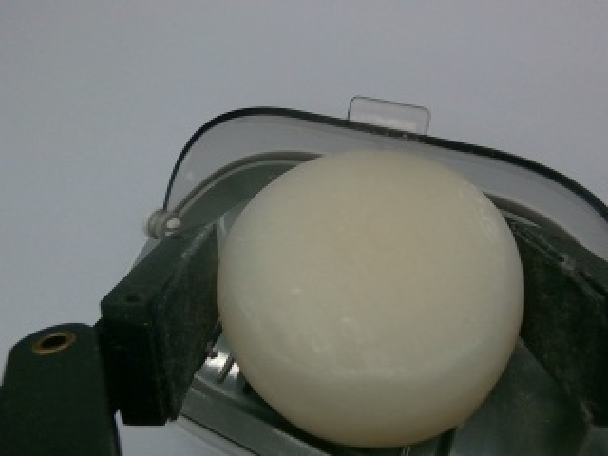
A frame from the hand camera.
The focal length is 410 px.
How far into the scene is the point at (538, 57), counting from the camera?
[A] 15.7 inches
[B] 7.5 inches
[B] 7.5 inches
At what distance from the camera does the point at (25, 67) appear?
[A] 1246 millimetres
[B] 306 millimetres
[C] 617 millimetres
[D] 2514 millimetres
[B] 306 millimetres
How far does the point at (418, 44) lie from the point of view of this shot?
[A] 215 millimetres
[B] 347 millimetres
[A] 215 millimetres
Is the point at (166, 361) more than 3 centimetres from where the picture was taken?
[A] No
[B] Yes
[B] Yes
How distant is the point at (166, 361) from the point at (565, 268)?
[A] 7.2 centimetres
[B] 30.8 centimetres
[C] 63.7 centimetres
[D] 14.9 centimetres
[A] 7.2 centimetres
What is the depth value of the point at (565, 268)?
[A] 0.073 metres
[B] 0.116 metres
[A] 0.073 metres
